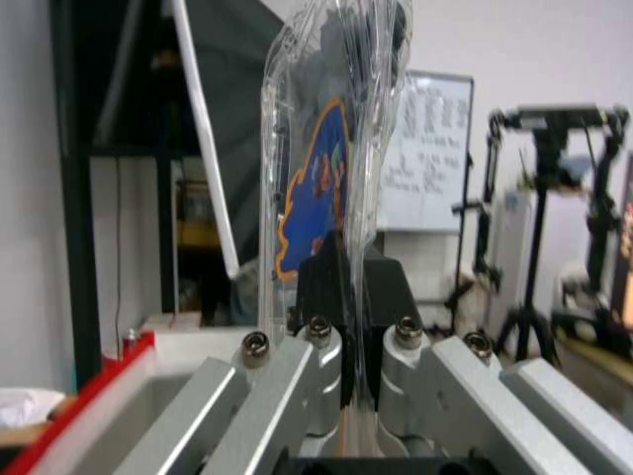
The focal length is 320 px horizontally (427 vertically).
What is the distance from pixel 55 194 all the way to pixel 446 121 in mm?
2275

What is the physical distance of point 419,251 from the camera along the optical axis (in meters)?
2.59

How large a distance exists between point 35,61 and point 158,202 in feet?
1.78

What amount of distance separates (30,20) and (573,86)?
315.9 centimetres

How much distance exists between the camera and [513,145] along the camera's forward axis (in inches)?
94.72

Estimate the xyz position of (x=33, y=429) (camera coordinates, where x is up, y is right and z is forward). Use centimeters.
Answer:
(-22.3, -44.3, 49.9)

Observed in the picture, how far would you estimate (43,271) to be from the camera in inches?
29.38

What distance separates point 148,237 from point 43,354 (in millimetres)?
462

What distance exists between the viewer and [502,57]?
232.7 centimetres

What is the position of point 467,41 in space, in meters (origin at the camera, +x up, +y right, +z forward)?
(1.067, 1.083, 2.288)

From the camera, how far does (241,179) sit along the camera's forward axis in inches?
34.26

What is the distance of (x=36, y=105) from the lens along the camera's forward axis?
27.81 inches

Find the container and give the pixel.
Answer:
[330, 165]

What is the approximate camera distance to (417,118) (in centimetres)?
229.0

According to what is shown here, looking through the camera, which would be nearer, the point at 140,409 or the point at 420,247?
the point at 140,409

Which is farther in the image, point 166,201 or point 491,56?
point 491,56

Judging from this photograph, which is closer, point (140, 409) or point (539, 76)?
point (140, 409)

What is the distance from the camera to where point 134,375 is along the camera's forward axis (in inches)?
10.31
